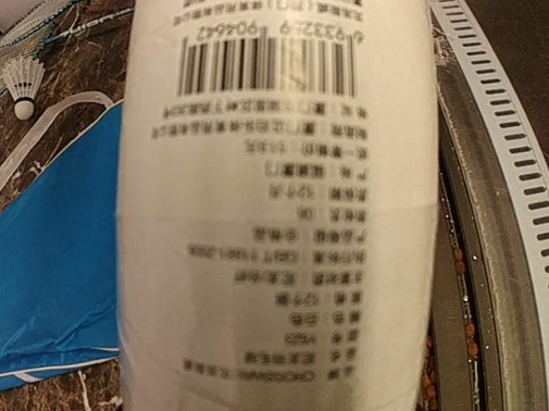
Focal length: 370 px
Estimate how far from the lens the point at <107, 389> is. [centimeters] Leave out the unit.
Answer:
23.1
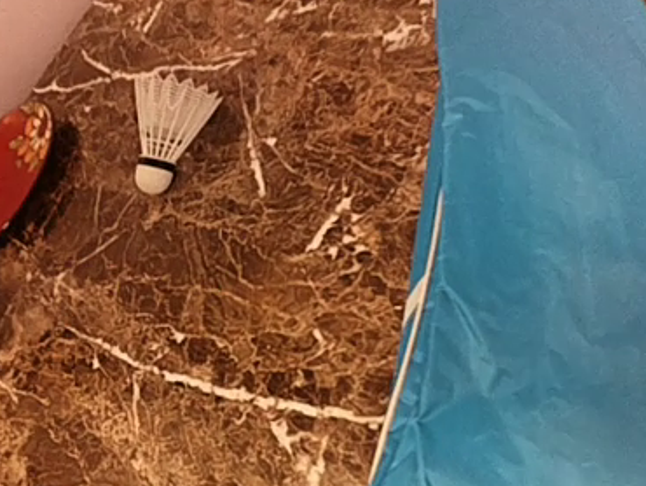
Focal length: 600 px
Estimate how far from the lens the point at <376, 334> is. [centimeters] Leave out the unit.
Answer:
30.4
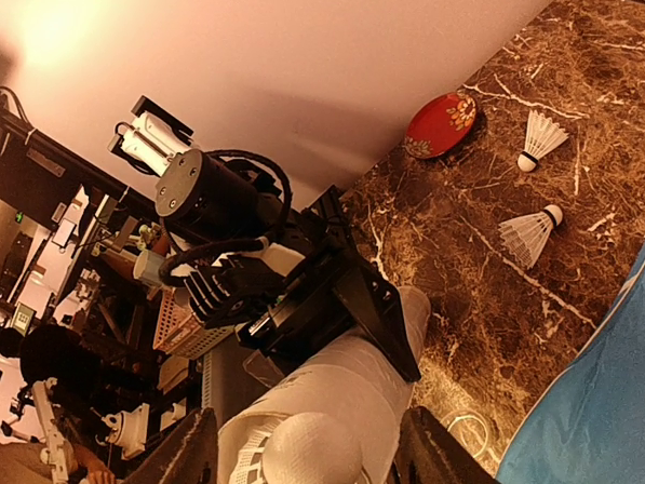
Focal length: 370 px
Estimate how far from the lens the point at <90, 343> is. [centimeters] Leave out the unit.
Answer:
277.1
